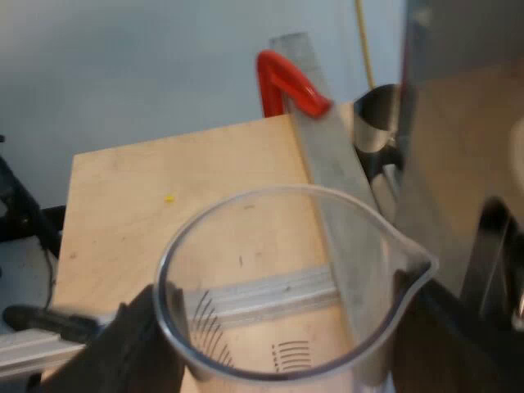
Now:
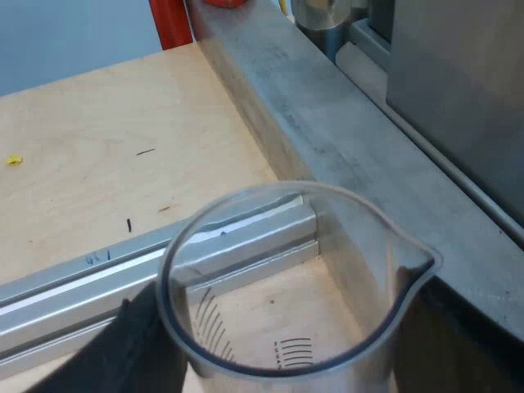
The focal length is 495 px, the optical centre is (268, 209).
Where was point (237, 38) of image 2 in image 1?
[315, 146]
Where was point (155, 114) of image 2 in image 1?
[255, 176]
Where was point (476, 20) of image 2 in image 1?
[429, 230]
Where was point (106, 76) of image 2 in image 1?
[224, 135]
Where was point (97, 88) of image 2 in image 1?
[218, 146]
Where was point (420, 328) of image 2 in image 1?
on the gripper
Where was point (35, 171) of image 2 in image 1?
[182, 209]
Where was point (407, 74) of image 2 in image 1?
[403, 222]
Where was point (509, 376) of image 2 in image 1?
on the gripper
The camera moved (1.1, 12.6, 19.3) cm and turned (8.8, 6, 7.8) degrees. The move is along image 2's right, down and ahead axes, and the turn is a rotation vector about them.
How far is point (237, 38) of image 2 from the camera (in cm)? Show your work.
Match in image 1: (315, 146)
Lens distortion: small
With the camera's turn undone = (315, 146) rotated by (-8.8, -6, -7.8) degrees = (259, 220)
Shift in y = 220 - 38 = 182 px
Pixels from centre = 220 - 209 = 11 px
Depth = (focal length · move down - pixels from centre · move ahead) / shift = (495 · 12.6 - 11 · 19.3) / 182 = (6237 - 212.3) / 182 = 6024.7 / 182 = 33.1 cm
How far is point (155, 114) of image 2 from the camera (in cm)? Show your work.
Match in image 1: (255, 176)
Lens distortion: small
With the camera's turn undone = (255, 176) rotated by (-8.8, -6, -7.8) degrees = (204, 258)
Shift in y = 258 - 114 = 144 px
Pixels from centre = 258 - 209 = 49 px
Depth = (focal length · move down - pixels from centre · move ahead) / shift = (495 · 12.6 - 49 · 19.3) / 144 = (6237 - 945.7) / 144 = 5291.3 / 144 = 36.7 cm
